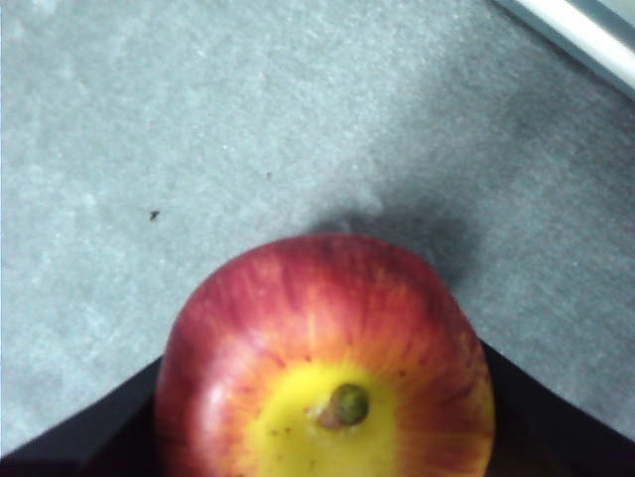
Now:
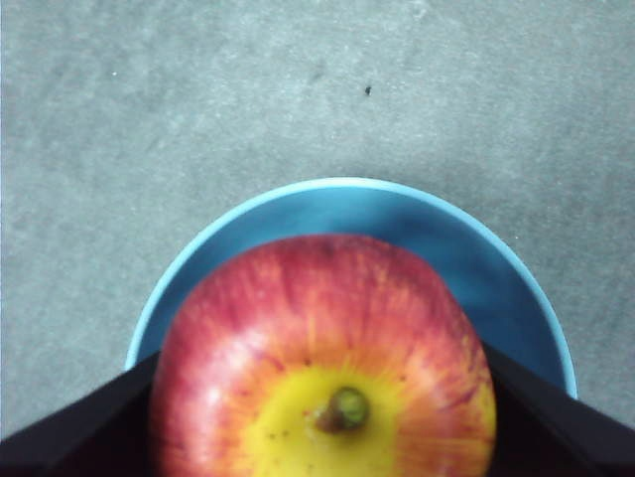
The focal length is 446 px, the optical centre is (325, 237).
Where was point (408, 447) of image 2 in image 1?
moved
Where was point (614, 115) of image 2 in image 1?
out of view
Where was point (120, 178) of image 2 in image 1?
out of view
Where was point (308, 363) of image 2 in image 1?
moved
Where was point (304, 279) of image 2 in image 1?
moved
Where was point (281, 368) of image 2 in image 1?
moved
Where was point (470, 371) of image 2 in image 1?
on the gripper
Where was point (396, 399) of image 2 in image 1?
moved
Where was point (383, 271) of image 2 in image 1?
moved
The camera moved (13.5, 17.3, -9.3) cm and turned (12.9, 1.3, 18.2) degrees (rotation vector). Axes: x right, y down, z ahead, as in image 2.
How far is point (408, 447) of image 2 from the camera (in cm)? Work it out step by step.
In image 1: it moved, so can't triangulate
Depth: about 7.2 cm
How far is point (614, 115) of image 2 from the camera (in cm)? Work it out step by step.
In image 1: out of view, so can't triangulate
Depth: about 19.1 cm
